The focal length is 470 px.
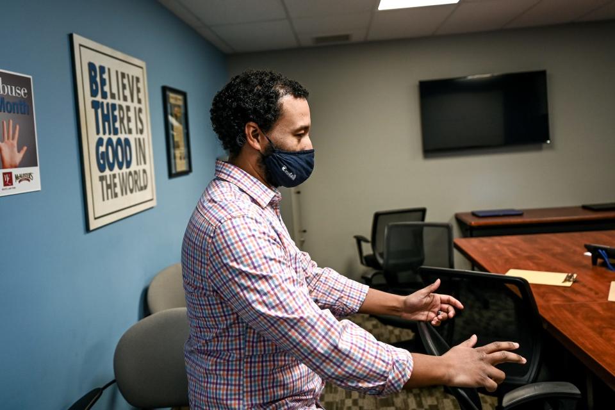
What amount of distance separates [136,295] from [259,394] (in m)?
1.55

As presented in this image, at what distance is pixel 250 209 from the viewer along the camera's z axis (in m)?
1.03

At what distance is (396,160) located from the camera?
14.8ft

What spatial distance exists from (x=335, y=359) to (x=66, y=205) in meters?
1.37

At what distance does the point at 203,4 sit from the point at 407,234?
1.92 meters

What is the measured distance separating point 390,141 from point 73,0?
122 inches

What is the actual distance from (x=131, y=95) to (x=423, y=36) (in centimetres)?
293

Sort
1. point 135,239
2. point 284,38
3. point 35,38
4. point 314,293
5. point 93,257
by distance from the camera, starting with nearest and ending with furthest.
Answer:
1. point 314,293
2. point 35,38
3. point 93,257
4. point 135,239
5. point 284,38

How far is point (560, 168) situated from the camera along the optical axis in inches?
173

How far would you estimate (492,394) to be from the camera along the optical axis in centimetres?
181

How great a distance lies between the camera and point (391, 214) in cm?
375

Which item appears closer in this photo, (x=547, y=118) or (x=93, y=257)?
(x=93, y=257)

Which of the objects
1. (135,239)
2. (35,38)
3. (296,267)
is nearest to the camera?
(296,267)

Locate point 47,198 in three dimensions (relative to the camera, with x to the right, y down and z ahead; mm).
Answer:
(-945, -22, 1711)

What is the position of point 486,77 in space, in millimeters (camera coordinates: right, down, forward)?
(1627, -1156, 4273)

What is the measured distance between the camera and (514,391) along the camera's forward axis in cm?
141

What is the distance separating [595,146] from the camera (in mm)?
4355

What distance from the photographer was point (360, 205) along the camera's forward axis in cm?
458

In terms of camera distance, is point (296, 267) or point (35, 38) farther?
point (35, 38)

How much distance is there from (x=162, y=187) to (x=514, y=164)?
3.25 meters

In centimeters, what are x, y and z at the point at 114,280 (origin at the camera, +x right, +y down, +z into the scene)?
(-89, 35, 218)

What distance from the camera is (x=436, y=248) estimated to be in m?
2.79
